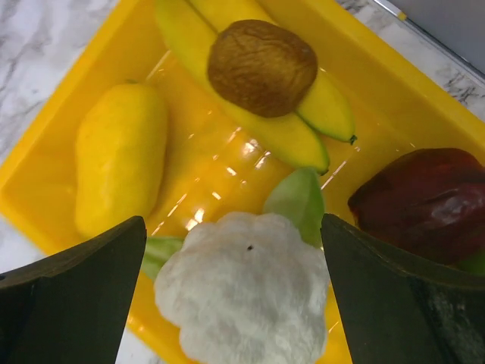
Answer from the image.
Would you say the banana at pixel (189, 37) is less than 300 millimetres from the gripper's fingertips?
yes
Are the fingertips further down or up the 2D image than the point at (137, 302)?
up
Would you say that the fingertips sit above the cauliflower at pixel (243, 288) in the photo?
yes
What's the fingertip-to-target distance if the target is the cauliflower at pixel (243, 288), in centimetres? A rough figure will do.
4 centimetres
